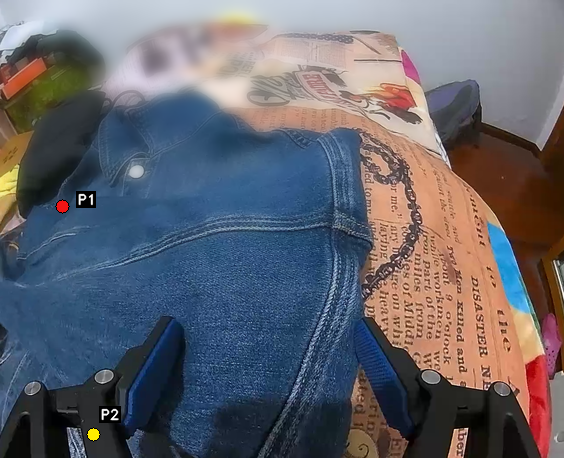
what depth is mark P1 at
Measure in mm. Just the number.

290

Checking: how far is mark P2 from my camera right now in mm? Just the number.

39

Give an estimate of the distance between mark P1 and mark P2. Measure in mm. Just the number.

373

